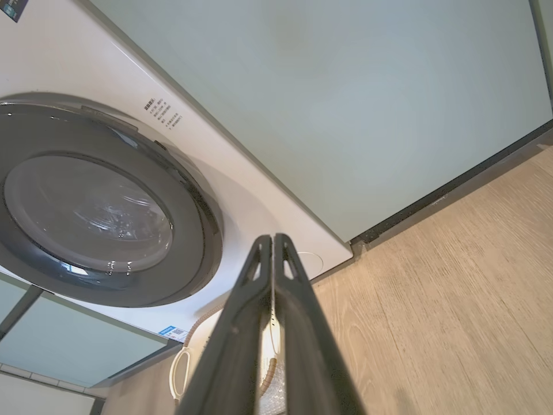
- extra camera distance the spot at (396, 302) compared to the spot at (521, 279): 11.0 cm.
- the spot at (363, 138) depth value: 44.3 cm.
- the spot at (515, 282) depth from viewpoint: 42.6 cm.
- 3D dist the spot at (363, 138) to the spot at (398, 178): 11.5 cm.
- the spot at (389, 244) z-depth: 62.0 cm.
